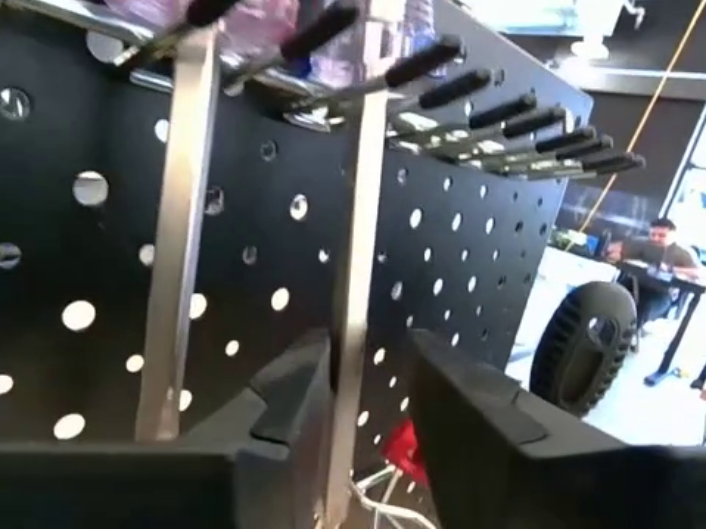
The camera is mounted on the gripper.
Distance, the spot at 289,487 to the spot at 655,307?
A: 17463mm
B: 4430mm
C: 2232mm
D: 8796mm
B
Distance, the spot at 215,165 to the spot at 649,283?
A: 4413mm
B: 8169mm
A
Distance, the spot at 355,347 to the spot at 152,167?
A: 14mm
B: 55mm
C: 28mm
B
The spot at 289,487 and the spot at 152,167: which of them is farther from the lens?
A: the spot at 289,487
B: the spot at 152,167
B
Range to the spot at 215,165?
A: 101mm
B: 48mm
C: 447mm
D: 213mm
A
Report the depth value at the spot at 655,307.
A: 1854mm
B: 3812mm
C: 7836mm
D: 902mm
B
How far back from the lens is the spot at 392,392?
A: 177mm
B: 114mm
C: 275mm
A
What's the z-distance of the spot at 355,347 from the camera?
A: 101mm
B: 176mm
A
